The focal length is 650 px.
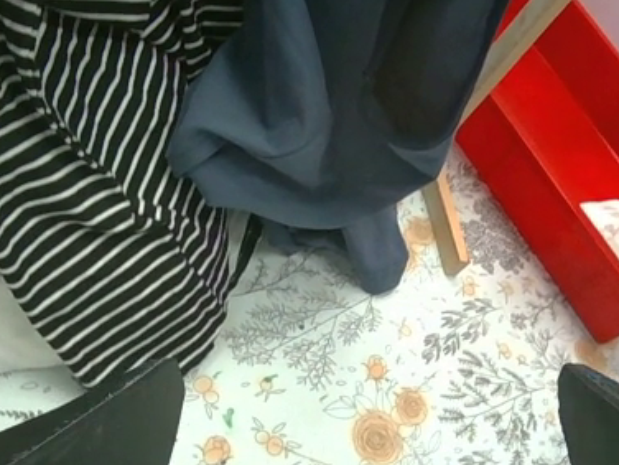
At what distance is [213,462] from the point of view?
389 millimetres

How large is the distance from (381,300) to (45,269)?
261 millimetres

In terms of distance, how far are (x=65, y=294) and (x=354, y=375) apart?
210 mm

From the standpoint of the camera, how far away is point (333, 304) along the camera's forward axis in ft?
1.616

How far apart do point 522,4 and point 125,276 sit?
67.1 centimetres

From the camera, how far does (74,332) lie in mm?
354

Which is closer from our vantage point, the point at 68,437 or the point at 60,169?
the point at 68,437

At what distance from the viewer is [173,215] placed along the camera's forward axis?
1.240 ft

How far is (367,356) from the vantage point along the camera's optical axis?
18.74 inches

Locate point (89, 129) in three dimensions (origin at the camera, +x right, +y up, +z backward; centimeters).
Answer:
(-11.2, 5.2, -35.2)

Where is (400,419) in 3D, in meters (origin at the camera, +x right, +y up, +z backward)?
(0.067, -0.136, -0.457)

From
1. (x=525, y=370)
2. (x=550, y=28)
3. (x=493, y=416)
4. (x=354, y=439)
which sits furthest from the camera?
(x=550, y=28)

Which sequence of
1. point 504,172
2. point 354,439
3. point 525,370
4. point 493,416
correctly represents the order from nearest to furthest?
point 354,439, point 493,416, point 525,370, point 504,172

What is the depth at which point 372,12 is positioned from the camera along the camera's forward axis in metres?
0.365

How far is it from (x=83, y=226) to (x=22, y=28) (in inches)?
3.96

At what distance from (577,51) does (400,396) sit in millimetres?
565

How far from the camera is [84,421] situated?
0.106 metres

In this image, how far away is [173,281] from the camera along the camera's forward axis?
1.257 feet

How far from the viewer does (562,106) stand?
2.644 ft

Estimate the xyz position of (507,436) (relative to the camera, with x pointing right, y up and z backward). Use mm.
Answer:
(158, -161, -489)

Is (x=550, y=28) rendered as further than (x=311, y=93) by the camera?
Yes

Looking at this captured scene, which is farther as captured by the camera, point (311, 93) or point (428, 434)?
point (428, 434)

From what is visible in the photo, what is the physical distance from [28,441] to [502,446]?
0.453 meters
